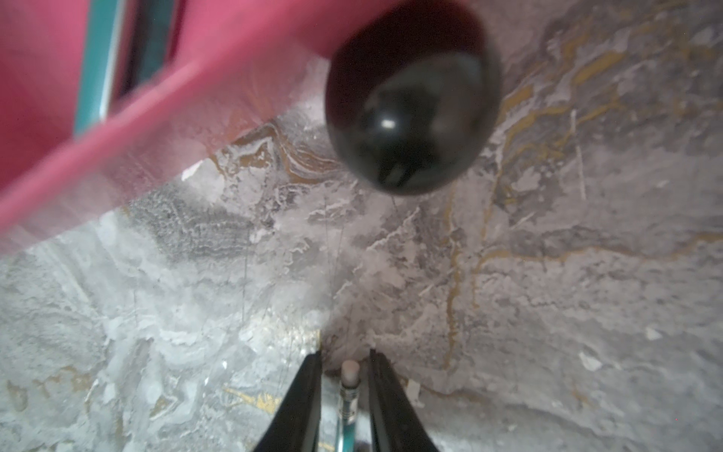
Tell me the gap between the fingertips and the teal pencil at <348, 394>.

14 millimeters

